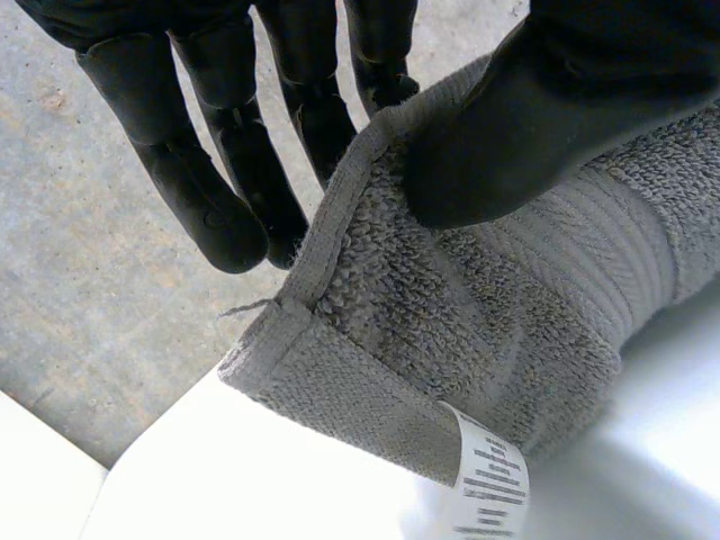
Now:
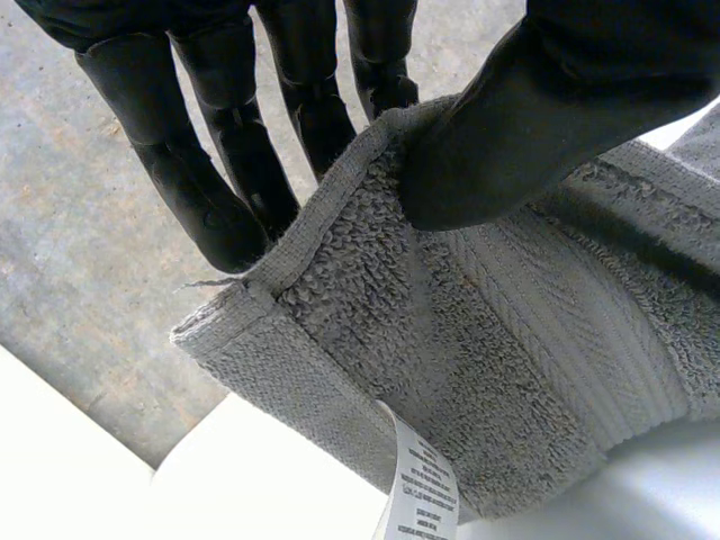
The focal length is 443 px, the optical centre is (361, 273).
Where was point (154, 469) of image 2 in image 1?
[108, 469]
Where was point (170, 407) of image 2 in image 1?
[125, 403]
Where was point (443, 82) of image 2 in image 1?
[419, 62]
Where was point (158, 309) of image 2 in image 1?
[111, 300]
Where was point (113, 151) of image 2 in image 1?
[57, 126]
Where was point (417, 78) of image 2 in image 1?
hidden
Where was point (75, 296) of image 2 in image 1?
[17, 284]
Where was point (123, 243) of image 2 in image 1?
[71, 227]
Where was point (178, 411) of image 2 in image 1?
[134, 407]
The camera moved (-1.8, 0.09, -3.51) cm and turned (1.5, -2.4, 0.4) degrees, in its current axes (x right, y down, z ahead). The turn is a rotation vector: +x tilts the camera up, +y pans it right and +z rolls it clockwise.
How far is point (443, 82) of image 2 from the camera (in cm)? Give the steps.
Match in image 1: (419, 62)
Lens distortion: small
Without the rotation = (419, 62) rotated by (-1.5, 2.4, -0.4) degrees = (436, 74)
Disparity in y = 74 - 82 = -8 px, too small to triangulate
Estimated depth ≈ 75.5 cm
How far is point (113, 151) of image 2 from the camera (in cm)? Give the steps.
Match in image 1: (57, 126)
Lens distortion: small
Without the rotation = (57, 126) rotated by (-1.5, 2.4, -0.4) degrees = (85, 145)
Disparity in x = 85 - 113 = -28 px
Pixels from centre = 85 - 361 = -276 px
Depth = (focal length * move right - pixels from centre * move ahead) / disparity = (443 * (-1.8) - (-276) * (-3.51)) / (-28) = (-797.4 - 968.76) / (-28) = -1766.16 / (-28) = 63.1 cm
